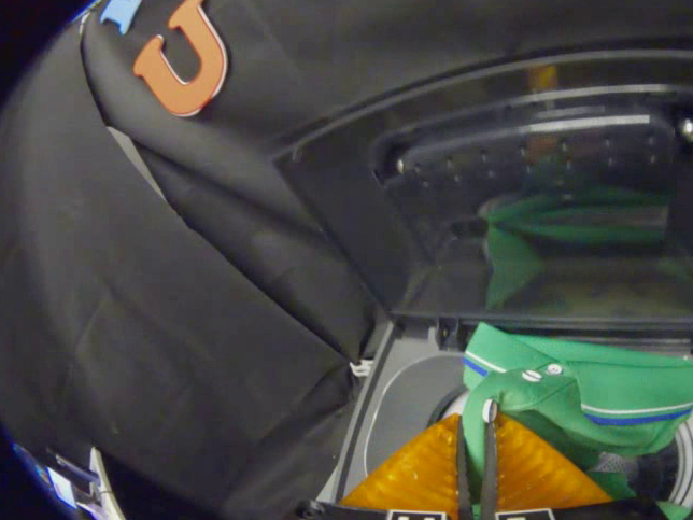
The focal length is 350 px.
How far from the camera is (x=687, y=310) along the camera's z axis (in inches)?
5.67

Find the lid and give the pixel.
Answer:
[578, 199]

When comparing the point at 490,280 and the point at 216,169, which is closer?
the point at 490,280

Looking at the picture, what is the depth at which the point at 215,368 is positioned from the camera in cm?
97.7

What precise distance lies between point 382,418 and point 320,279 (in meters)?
0.753

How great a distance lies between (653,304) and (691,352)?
0.060 m

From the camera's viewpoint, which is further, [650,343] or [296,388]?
[296,388]

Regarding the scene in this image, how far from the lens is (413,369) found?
1.009ft

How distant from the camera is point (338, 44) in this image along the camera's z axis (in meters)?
0.434

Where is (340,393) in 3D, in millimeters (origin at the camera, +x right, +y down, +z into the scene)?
(-47, 510, 1135)

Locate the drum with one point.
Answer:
(679, 468)

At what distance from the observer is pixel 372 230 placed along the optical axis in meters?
0.254

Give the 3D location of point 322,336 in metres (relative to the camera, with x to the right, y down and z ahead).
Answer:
(-0.087, 0.275, 1.124)

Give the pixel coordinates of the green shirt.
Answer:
[599, 405]

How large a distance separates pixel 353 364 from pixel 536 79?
1172 millimetres

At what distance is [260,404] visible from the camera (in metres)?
1.051

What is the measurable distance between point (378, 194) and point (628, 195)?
14.7cm

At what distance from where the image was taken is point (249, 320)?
97.9 centimetres

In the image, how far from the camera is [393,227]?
0.240 metres

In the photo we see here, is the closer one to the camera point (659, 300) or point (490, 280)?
point (659, 300)
